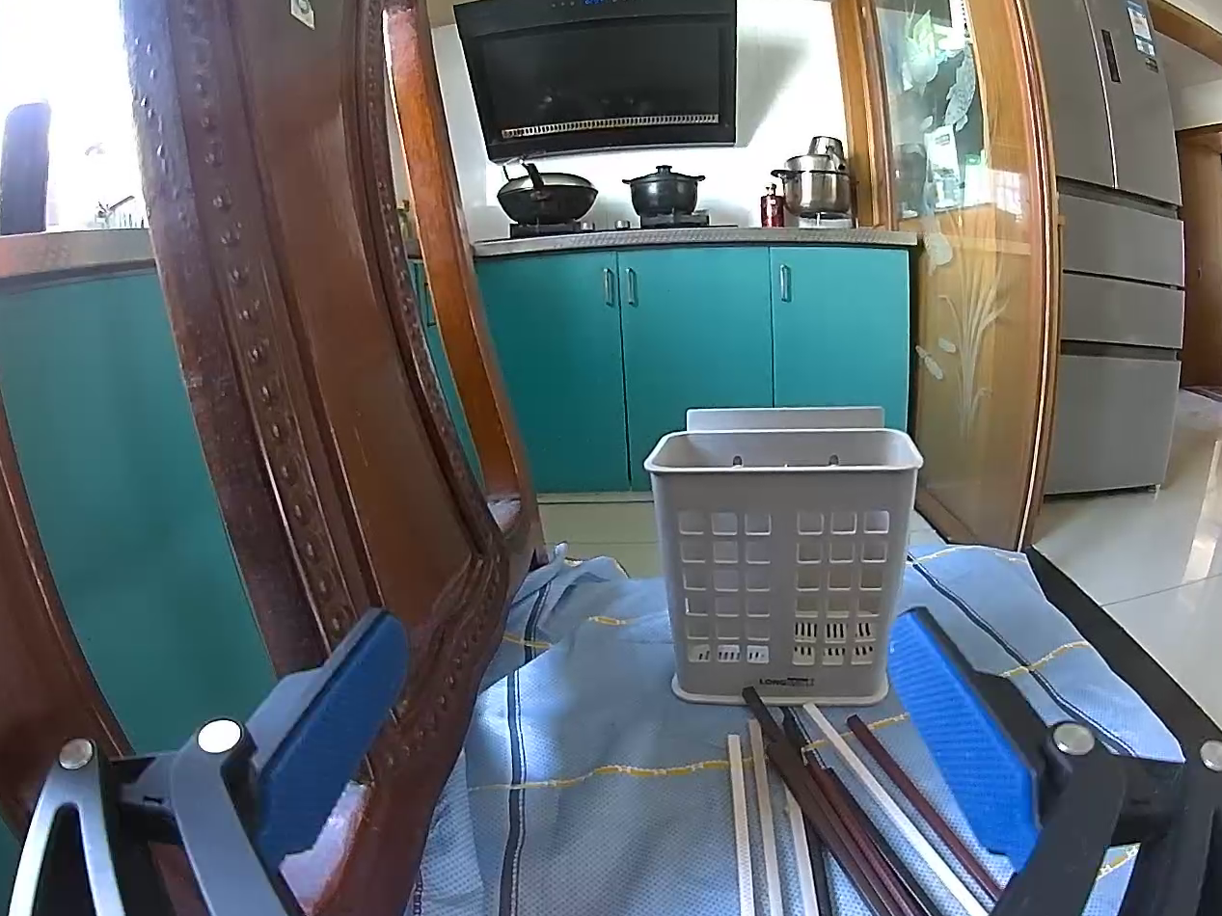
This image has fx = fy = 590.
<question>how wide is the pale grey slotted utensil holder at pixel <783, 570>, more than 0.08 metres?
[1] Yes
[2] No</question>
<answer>1</answer>
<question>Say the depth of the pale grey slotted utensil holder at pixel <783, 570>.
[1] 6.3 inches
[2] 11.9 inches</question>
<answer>2</answer>
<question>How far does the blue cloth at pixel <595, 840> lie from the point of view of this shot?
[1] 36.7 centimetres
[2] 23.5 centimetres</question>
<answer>2</answer>
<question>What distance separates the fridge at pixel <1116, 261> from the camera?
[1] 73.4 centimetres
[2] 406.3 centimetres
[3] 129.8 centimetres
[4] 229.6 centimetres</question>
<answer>3</answer>
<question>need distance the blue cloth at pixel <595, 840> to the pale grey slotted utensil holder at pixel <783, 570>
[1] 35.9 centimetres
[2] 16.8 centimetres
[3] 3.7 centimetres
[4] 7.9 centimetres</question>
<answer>2</answer>
